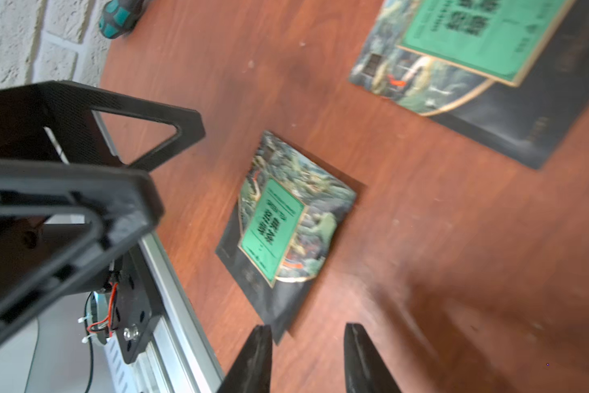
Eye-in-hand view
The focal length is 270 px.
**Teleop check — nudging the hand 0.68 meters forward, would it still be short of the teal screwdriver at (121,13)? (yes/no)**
No

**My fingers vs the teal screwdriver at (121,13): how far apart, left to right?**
Left by 0.214 meters

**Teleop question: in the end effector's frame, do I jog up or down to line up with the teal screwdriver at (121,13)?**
Up

